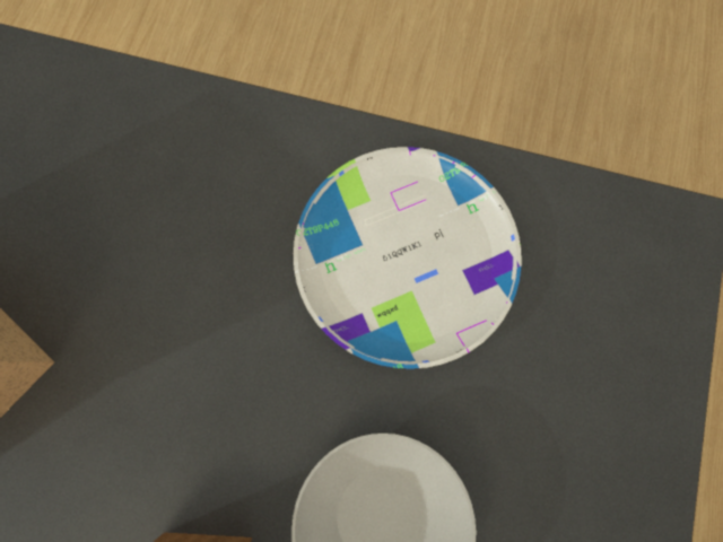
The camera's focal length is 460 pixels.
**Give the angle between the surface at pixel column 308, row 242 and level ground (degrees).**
32°

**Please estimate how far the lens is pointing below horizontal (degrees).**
78°

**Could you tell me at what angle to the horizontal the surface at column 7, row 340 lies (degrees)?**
90°

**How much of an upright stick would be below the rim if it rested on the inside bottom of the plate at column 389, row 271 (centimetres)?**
0.9 centimetres

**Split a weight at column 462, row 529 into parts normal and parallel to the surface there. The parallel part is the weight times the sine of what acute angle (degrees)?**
50°

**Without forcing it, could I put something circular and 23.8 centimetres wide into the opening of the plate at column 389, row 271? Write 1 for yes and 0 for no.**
0

